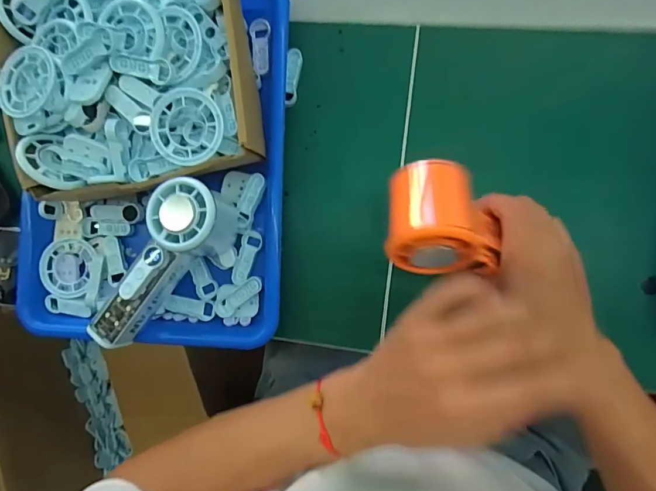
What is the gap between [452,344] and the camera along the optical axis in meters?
0.226

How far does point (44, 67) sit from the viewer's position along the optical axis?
0.312 m

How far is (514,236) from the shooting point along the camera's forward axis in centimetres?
28.4

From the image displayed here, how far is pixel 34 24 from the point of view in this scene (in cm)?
33.8

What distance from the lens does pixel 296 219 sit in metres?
0.400

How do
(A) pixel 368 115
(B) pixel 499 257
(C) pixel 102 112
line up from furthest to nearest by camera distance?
(A) pixel 368 115, (C) pixel 102 112, (B) pixel 499 257

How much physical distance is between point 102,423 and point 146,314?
61.9 centimetres

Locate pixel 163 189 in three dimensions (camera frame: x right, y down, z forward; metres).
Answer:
(-0.129, -0.044, 0.321)

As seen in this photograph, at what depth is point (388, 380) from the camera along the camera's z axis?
0.799 feet

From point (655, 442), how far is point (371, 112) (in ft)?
1.046

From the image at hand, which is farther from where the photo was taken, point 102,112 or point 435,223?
point 102,112

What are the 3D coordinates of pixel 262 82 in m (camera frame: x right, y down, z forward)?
(-0.061, -0.150, 0.383)

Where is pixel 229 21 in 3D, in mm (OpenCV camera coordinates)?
(-72, -163, 302)

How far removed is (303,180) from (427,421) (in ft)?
0.791

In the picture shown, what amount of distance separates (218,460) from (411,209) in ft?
0.672

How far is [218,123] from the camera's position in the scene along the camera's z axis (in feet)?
1.044

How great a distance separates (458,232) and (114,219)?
1.018ft

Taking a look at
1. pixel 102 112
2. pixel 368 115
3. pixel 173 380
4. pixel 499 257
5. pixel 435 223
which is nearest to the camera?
pixel 435 223

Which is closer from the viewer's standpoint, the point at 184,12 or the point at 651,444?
the point at 651,444

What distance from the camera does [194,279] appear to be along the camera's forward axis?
0.382 metres

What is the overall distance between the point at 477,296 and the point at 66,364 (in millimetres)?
839

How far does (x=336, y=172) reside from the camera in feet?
1.280

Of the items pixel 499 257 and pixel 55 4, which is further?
pixel 55 4
